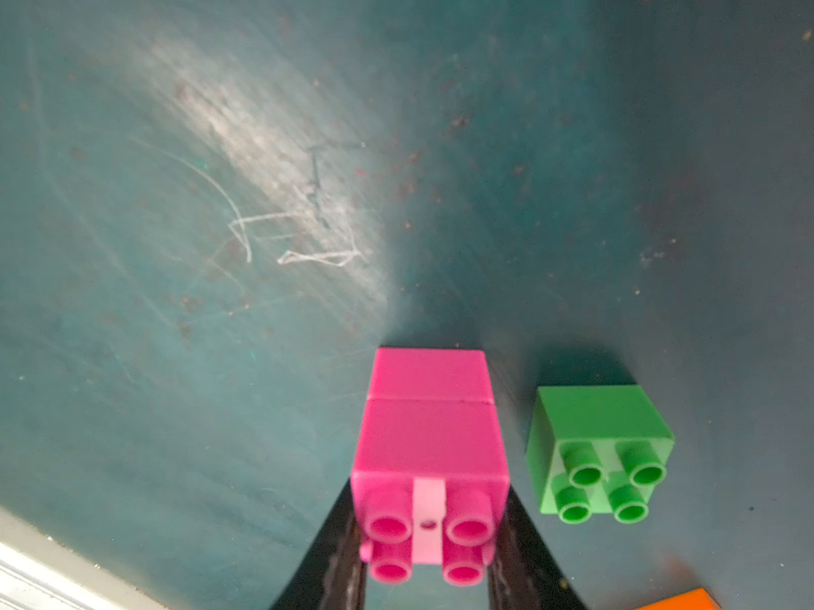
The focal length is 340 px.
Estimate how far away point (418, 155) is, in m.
0.078
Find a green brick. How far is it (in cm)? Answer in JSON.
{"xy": [601, 439], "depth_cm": 9.3}
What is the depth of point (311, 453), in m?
0.123
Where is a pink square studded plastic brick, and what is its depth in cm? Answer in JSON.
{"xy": [428, 468], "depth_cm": 7.1}
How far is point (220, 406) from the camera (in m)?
0.113
